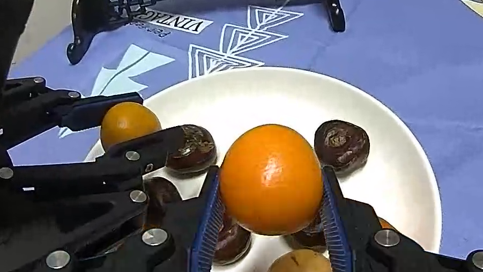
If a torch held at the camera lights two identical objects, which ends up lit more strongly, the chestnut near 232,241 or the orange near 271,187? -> The orange.
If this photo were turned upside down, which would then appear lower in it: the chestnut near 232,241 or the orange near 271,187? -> The orange.
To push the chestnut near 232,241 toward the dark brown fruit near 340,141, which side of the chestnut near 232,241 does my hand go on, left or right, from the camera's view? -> Left.
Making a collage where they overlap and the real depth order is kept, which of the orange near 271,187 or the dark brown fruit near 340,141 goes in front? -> The orange.
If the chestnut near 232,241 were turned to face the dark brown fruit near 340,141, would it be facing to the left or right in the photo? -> Right.
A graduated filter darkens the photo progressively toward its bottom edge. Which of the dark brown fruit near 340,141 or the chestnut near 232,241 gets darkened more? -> The chestnut.
